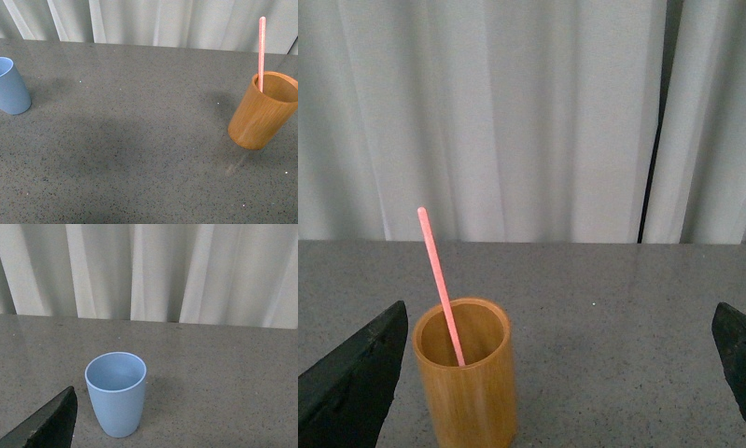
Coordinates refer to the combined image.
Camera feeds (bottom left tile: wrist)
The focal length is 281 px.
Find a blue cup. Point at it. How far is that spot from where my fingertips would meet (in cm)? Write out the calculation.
Where the fingertips would meet: at (189, 395), depth ~ 10.2 cm
Blue cup: at (116, 392), depth ~ 33.0 cm
Ahead = object depth - fingertip depth = 33.0 - 10.2 = 22.8 cm
Right of the fingertips ~ -6.5 cm
Down from the fingertips ~ 4.3 cm
Straight-line distance = sqrt(ahead**2 + right**2 + down**2) = sqrt(22.8**2 + (-6.5)**2 + 4.3**2) = 24.1 cm
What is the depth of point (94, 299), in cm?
65.0
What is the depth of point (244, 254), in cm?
59.0
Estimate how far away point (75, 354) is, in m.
0.56
